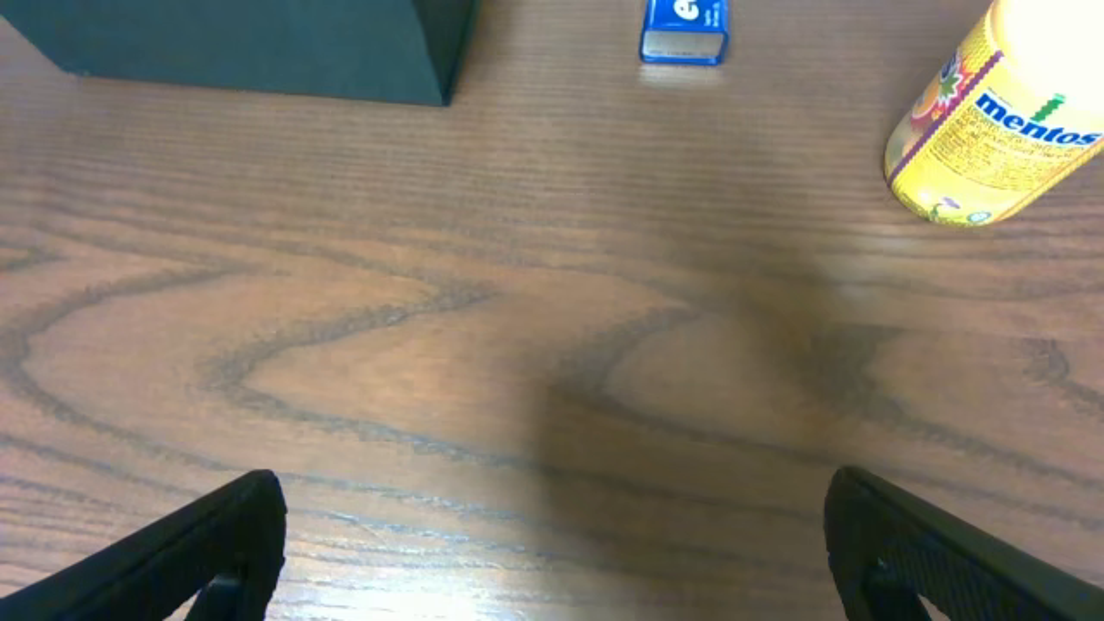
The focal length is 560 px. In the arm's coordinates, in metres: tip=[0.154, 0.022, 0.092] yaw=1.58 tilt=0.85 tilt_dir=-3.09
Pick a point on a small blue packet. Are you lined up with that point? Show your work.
Small blue packet: at (683, 37)
Where the gripper would land if lowered vertically: (563, 536)
Error right in the picture: about 0.057 m
Error up in the picture: about 0.206 m
Picture right, in the arm's axes = (cos(yaw), sin(yaw)) = (cos(1.58), sin(1.58)) = (-0.009, 1.000)
Picture up, in the arm's axes = (-sin(yaw), cos(yaw)) = (-1.000, -0.009)
Move = error right * picture right + error up * picture up = 0.057 * (-0.009, 1.000) + 0.206 * (-1.000, -0.009) = (-0.207, 0.055) m
Target = tip + move = (0.154, 0.022) + (-0.207, 0.055) = (-0.053, 0.077) m
Length of the move = sqrt((-0.207)^2 + 0.055^2) = 0.214 m
Lined up (within 0.02 m)? 0.214 >= 0.02, so no
